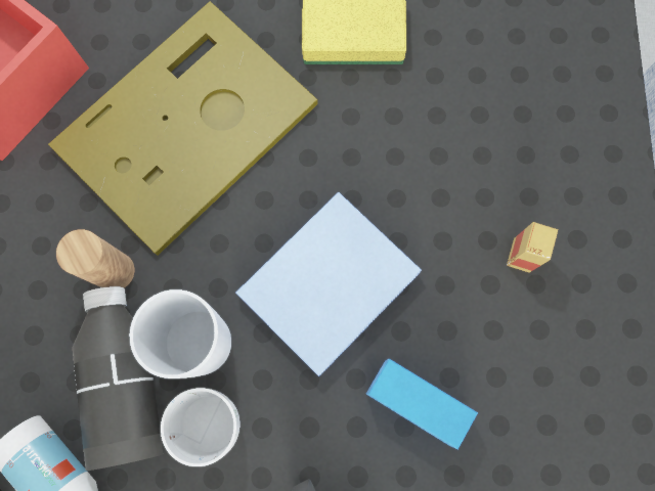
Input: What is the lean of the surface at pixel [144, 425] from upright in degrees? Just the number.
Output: 35
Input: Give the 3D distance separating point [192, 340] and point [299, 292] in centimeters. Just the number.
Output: 9
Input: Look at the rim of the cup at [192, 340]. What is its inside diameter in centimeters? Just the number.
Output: 5
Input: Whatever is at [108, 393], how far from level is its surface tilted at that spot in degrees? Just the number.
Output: 7
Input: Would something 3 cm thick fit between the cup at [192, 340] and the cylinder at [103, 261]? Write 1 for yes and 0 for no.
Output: 1
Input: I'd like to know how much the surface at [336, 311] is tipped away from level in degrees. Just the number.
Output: 0
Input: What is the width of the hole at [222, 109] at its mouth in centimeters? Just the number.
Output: 4
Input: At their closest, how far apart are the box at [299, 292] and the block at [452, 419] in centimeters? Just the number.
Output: 3
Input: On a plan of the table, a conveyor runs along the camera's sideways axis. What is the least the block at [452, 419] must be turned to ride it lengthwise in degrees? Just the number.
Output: 31
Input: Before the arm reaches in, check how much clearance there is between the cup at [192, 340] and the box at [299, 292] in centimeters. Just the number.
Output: 2
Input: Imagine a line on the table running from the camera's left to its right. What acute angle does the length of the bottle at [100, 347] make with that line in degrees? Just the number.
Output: 79
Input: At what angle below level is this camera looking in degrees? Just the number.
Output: 78
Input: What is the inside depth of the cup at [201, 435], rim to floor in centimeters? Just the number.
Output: 4
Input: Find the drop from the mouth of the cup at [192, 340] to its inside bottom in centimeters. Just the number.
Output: 8
